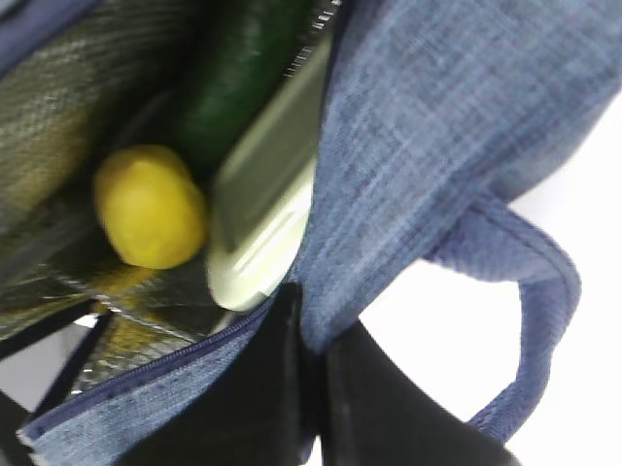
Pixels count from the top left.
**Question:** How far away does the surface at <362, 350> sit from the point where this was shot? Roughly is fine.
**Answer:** Approximately 9cm.

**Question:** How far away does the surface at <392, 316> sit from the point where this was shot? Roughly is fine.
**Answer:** Approximately 30cm.

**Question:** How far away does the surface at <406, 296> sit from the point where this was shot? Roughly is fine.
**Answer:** Approximately 30cm.

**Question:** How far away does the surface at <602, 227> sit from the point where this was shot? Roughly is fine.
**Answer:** Approximately 25cm.

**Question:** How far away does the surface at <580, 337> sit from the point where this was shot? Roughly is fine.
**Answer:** Approximately 26cm.

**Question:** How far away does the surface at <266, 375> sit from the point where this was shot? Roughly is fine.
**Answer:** Approximately 8cm.

